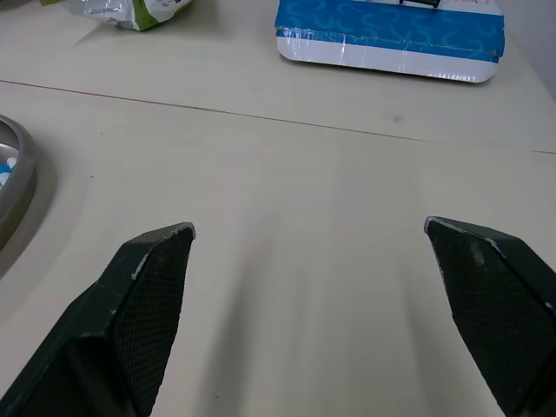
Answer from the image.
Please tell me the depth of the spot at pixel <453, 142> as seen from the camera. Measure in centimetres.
Estimated at 23.7 cm.
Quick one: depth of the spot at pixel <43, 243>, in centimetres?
Roughly 16.3 cm.
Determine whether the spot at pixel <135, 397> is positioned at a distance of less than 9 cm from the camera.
yes
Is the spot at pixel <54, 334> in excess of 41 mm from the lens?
yes
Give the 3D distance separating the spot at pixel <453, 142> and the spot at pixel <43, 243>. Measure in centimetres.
25.7 cm
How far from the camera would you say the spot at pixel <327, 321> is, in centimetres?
Approximately 14.4 cm.
